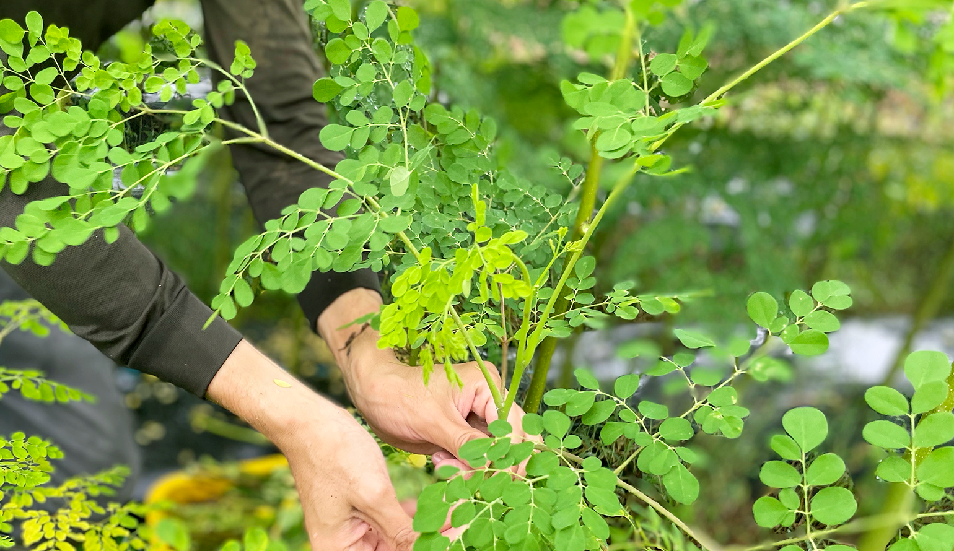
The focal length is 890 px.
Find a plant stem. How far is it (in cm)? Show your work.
Position in the image: (479, 361)
Opposite edges: (451, 305), (505, 418)
Span in pixels = √((505 − 451)² + (418 − 305)²) = 125 px
Real span ≈ 10.4 cm
Distance = focal length × real span ÷ span in pixels = 890 × 10.4 ÷ 125 = 74.0 cm
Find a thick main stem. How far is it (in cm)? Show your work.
Position in the image: (581, 219)
Opposite edges: (529, 411), (627, 5)
Span in pixels = √((627 − 529)² + (411 − 5)²) = 418 px
Real span ≈ 33.8 cm
Distance = focal length × real span ÷ span in pixels = 890 × 33.8 ÷ 418 = 72.0 cm
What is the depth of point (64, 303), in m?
0.765
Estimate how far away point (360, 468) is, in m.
0.767
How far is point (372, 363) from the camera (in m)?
0.885
